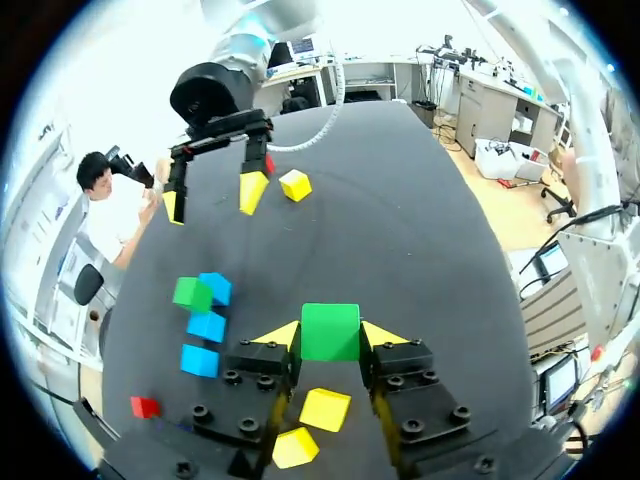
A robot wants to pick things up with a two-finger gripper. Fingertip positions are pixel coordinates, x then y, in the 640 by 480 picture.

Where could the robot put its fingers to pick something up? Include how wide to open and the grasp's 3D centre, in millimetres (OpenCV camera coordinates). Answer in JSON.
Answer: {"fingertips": [[200, 379], [204, 344]], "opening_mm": 44, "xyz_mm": [-145, 133, 179]}

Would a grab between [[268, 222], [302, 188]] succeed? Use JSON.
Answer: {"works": false, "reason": "finger_hits_object"}

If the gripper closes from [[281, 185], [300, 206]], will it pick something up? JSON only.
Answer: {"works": true}

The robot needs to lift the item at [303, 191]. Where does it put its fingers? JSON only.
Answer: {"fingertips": [[280, 206], [313, 176]]}

